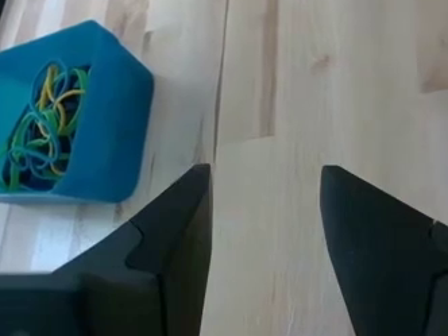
Q1. Say whether the blue bin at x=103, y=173 is less than 30 cm from the pincer tips.
A1. Yes.

